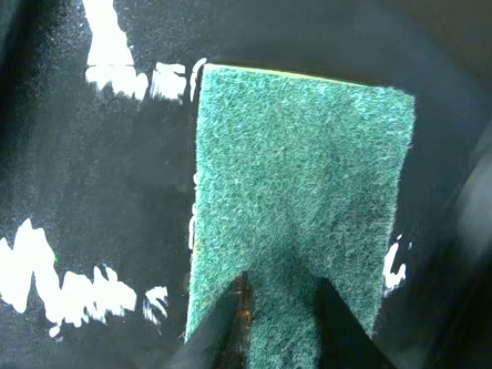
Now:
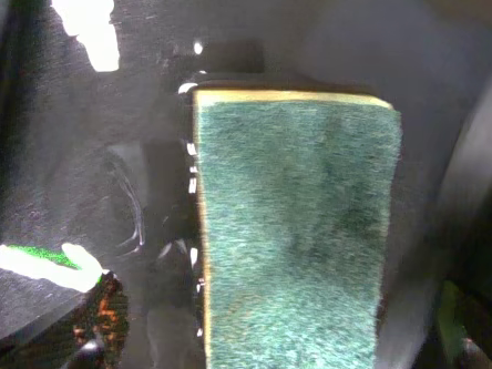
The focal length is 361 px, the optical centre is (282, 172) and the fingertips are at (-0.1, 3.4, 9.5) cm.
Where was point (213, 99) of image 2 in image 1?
[219, 66]
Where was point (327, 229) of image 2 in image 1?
[326, 220]
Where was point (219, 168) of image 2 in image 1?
[216, 137]
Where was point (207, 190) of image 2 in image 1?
[202, 157]
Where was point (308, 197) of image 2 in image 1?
[310, 183]
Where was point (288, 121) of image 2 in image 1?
[294, 97]
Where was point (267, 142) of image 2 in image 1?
[270, 116]
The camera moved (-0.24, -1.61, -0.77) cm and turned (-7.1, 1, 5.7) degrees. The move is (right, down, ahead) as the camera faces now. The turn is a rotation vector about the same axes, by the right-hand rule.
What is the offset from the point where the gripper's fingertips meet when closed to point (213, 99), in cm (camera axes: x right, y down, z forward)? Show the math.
Same point in image 1: (219, 66)
Lens distortion: small
Corrected for the turn = (219, 66) rotated by (7.1, -1, -5.7) degrees = (196, 22)
Disparity in y = 22 - 99 = -77 px
Pixels from centre = 22 - 172 = -150 px
Depth = (focal length · move down - pixels from centre · move ahead) / disparity = (361 · (-1.61) - (-150) · (-0.77)) / (-77) = (-581.21 - 115.5) / (-77) = -696.71 / (-77) = 9.0 cm
Right of the camera = (x - centre x) · depth / focal length = (213 - 282) · 9.0 / 361 = -1.7 cm
Down from the camera = (y - centre y) · depth / focal length = (99 - 172) · 9.0 / 361 = -1.8 cm
Offset = (right, down, depth) - fingertips = (-1.7, -1.8, 9.0) - (-0.1, 3.4, 9.5) = (-1.6, -5.2, -0.5) cm
Would the fingertips close on that exact spot? no
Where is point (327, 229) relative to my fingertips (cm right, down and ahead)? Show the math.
Same point in image 1: (326, 220)
Lens distortion: small
Corrected for the turn = (326, 220) rotated by (7.1, -1, -5.7) degrees = (322, 171)
Disparity in y = 171 - 229 = -58 px
Pixels from centre = 171 - 172 = -1 px
Depth = (focal length · move down - pixels from centre · move ahead) / disparity = (361 · (-1.61) - (-1) · (-0.77)) / (-58) = (-581.21 - 0.77) / (-58) = -581.98 / (-58) = 10.0 cm
Right of the camera = (x - centre x) · depth / focal length = (327 - 282) · 10.0 / 361 = 1.2 cm
Down from the camera = (y - centre y) · depth / focal length = (229 - 172) · 10.0 / 361 = 1.6 cm
Offset = (right, down, depth) - fingertips = (1.2, 1.6, 10.0) - (-0.1, 3.4, 9.5) = (1.3, -1.8, 0.5) cm
Would the fingertips close on that exact spot? maybe
